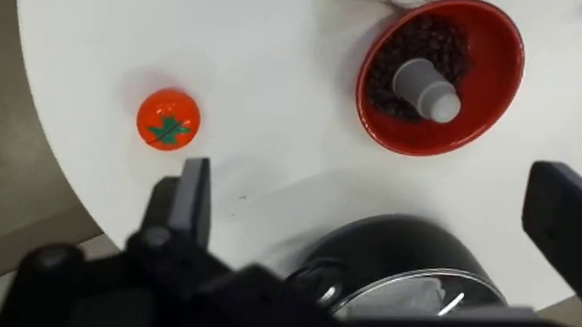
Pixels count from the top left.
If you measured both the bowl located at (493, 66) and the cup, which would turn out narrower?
the cup
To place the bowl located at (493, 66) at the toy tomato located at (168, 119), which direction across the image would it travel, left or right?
left
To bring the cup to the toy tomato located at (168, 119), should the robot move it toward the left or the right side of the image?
left
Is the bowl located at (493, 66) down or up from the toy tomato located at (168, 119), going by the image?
up
